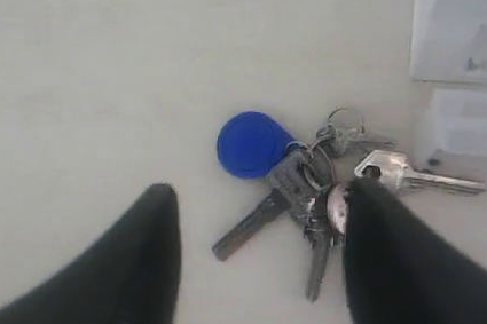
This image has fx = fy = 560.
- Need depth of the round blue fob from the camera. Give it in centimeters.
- About 25.5 cm.
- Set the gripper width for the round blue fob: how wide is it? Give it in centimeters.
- About 3.1 cm.
